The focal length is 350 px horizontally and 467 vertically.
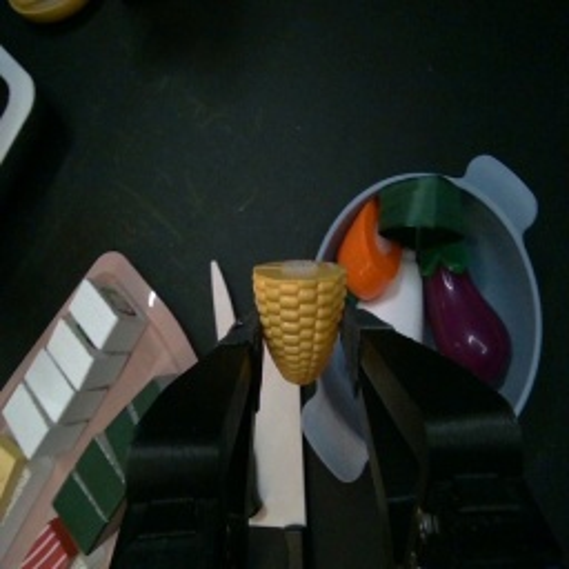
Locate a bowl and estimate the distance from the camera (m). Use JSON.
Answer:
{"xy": [507, 290], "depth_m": 0.173}

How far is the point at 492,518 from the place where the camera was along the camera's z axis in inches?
2.62

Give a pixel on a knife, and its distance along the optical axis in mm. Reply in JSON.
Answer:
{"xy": [276, 456], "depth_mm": 225}

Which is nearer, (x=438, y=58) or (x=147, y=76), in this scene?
(x=438, y=58)

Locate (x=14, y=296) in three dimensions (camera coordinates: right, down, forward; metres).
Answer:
(-0.224, 0.003, 0.286)

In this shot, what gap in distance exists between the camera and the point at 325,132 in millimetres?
241

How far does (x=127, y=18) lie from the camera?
28.6cm

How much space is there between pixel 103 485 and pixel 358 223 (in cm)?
19.8

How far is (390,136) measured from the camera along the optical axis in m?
0.23

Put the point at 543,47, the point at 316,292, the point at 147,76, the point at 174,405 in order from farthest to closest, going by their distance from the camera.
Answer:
the point at 147,76, the point at 543,47, the point at 316,292, the point at 174,405

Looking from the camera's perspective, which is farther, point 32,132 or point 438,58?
point 32,132

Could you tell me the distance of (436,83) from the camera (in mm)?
228

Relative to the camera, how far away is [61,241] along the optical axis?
0.28m

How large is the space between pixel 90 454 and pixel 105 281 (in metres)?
0.09

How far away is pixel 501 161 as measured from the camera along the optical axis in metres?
0.21

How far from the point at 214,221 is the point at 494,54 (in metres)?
0.20

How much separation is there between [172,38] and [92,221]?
0.412 ft

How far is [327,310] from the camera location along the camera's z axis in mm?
122

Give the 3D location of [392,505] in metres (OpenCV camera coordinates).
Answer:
(0.031, 0.047, 0.101)
